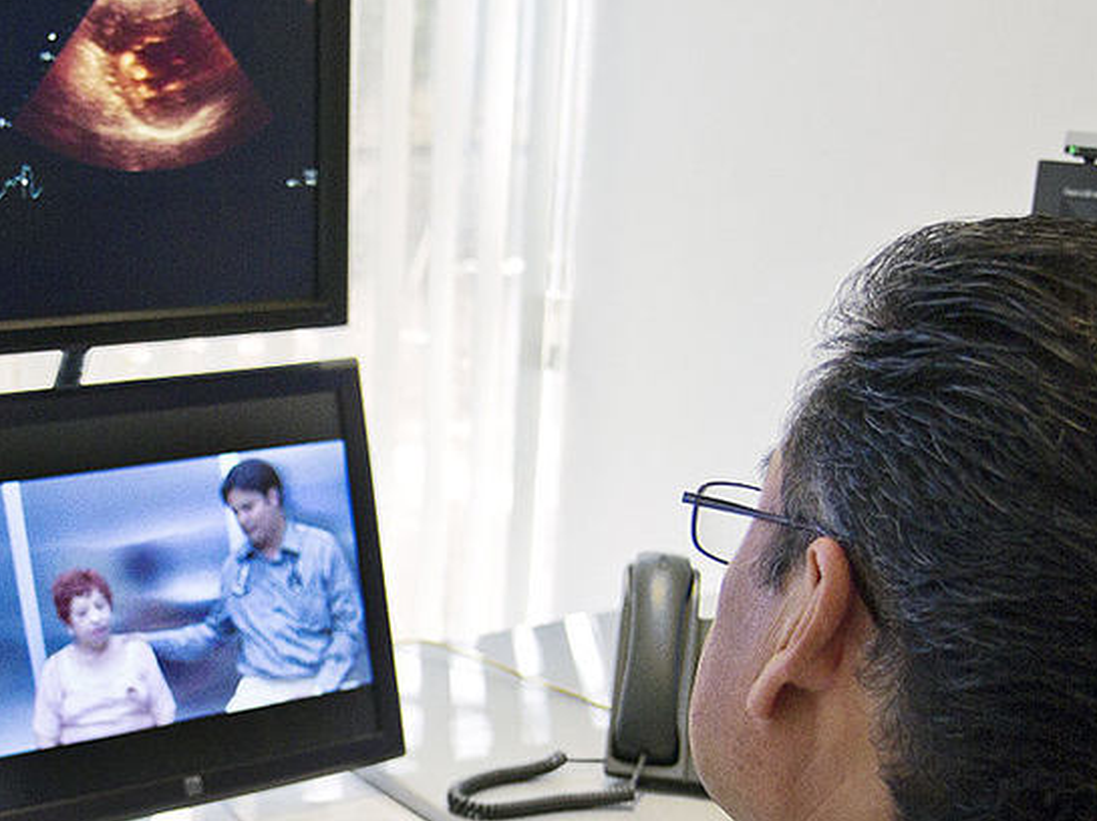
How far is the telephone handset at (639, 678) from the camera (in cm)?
175.0
